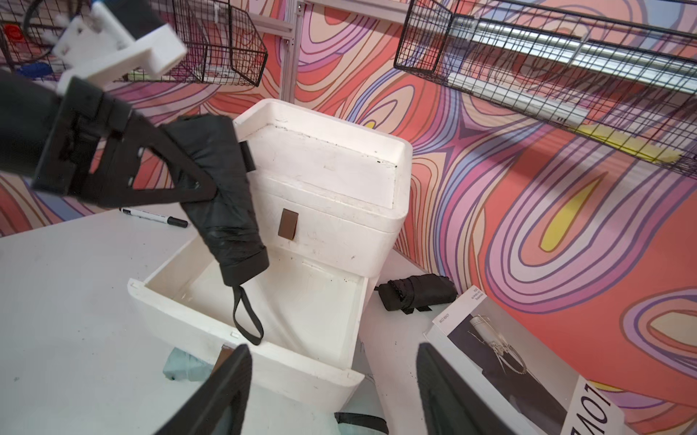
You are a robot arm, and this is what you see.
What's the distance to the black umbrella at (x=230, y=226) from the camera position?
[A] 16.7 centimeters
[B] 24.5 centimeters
B
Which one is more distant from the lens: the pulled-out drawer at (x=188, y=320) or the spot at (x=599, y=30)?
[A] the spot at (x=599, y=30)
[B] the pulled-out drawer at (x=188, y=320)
A
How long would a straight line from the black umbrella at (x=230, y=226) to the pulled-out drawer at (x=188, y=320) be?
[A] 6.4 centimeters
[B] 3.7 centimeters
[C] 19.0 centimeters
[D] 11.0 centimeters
D
